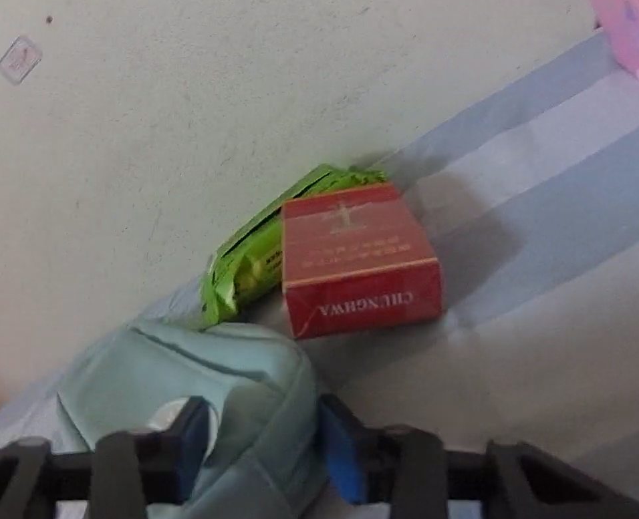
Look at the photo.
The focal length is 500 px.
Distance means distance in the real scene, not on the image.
Distance (point (147, 262), point (69, 187))	8.8 cm
dist point (504, 92) to point (196, 155)	21.5 cm
which farther point (504, 92) or point (482, 288)	point (504, 92)
point (1, 204) range from camera	34.5 cm
depth of point (334, 50)	29.5 cm
spatial distance point (334, 50) to point (1, 204)	28.4 cm
